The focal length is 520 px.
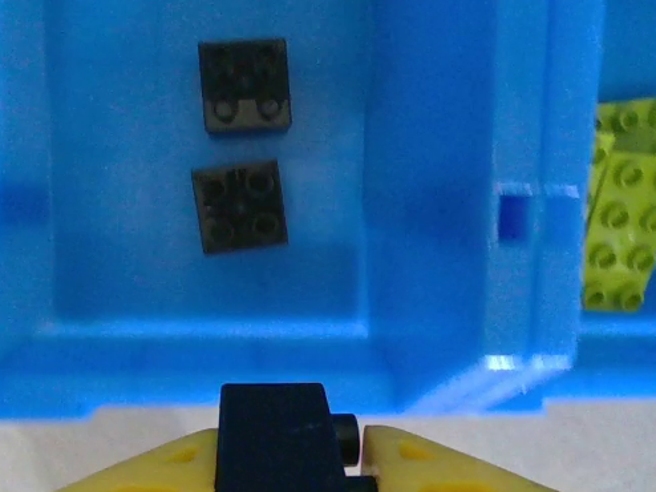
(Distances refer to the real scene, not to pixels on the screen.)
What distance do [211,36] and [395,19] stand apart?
7.1cm

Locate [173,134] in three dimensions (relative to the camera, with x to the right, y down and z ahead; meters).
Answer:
(-0.061, -0.044, 0.204)

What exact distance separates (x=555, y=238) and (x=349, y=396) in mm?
84

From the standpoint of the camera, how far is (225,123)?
0.188 metres

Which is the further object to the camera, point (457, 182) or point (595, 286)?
point (595, 286)

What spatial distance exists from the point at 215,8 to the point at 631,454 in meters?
0.271

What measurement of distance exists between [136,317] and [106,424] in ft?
0.161

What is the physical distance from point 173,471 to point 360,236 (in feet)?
0.510

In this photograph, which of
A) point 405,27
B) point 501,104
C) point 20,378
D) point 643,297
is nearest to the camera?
point 501,104

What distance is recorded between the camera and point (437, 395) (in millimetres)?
142

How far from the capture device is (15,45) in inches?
6.57

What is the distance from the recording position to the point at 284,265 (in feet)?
0.703

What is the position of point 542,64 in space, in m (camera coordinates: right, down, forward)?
(0.044, -0.037, 0.111)

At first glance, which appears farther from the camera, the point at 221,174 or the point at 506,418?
the point at 506,418

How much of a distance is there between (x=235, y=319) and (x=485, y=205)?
0.126 meters

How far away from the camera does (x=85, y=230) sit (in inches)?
7.90

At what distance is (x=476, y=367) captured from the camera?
117 mm

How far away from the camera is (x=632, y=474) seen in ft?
0.825

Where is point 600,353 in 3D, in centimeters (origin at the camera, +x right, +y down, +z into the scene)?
(10.3, 4.0, 20.2)

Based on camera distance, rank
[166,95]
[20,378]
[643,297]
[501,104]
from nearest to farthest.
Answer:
[501,104]
[20,378]
[166,95]
[643,297]

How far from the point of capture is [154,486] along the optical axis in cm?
6.8

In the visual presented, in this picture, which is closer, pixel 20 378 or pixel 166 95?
pixel 20 378

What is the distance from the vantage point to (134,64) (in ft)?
0.656
